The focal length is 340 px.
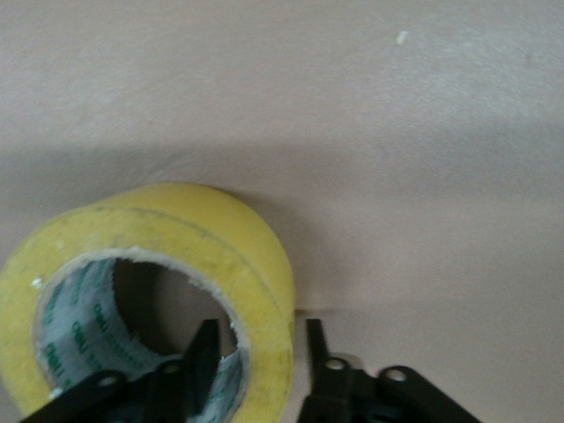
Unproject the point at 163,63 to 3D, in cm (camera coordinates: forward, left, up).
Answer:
(13.8, 4.9, 6.1)

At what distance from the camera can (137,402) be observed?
106mm

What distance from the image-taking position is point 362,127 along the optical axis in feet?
0.453

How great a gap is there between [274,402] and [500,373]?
0.112 m

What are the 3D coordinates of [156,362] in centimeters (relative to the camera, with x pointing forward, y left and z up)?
(17.0, 6.4, -7.5)

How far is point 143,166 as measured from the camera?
0.150 meters

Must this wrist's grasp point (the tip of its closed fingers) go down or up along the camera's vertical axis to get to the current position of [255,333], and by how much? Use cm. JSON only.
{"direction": "up", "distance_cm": 1.8}

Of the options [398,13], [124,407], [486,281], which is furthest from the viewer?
[486,281]

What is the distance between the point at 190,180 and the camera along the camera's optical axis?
149 millimetres

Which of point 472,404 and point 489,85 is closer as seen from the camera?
point 489,85

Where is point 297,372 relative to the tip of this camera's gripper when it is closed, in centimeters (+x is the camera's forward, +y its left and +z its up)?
(0.9, -1.8, -2.1)

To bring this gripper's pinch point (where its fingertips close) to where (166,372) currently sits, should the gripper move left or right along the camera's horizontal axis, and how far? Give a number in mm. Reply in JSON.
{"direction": "left", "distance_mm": 29}

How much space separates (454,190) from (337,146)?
0.052m

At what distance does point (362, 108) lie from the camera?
0.137 m

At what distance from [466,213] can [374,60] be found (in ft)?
0.242

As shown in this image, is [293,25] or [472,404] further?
[472,404]

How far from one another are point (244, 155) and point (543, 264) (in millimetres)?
137

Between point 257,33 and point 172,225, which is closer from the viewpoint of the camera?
point 172,225

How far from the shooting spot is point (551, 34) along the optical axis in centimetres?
12.5

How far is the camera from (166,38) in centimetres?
13.6

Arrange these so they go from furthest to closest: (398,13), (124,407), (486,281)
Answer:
1. (486,281)
2. (398,13)
3. (124,407)

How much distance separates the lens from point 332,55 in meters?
0.132

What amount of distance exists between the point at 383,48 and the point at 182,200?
9.6 centimetres

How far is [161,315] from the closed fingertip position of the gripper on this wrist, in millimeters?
51

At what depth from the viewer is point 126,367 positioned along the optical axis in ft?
0.512

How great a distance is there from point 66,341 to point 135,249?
6.2cm

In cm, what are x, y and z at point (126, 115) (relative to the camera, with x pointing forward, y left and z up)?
(14.5, 6.8, 4.2)
